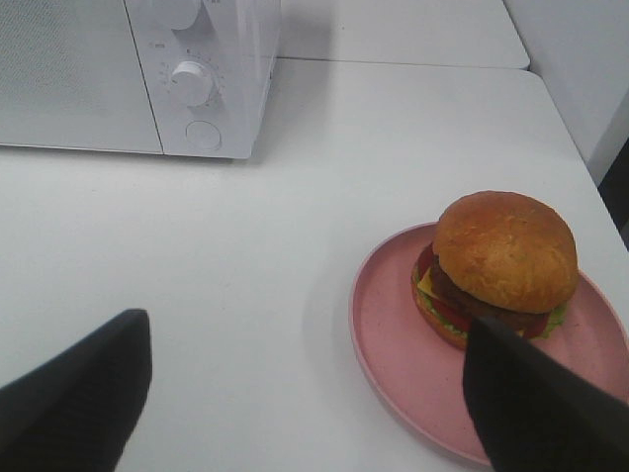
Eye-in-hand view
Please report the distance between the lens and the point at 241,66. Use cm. approx. 44.0 cm
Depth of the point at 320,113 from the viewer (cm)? approx. 59.7 cm
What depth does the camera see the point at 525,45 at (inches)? approx. 28.3 in
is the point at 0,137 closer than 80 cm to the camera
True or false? true
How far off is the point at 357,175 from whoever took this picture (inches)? approx. 20.5 in
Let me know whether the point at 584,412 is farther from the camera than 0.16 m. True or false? false
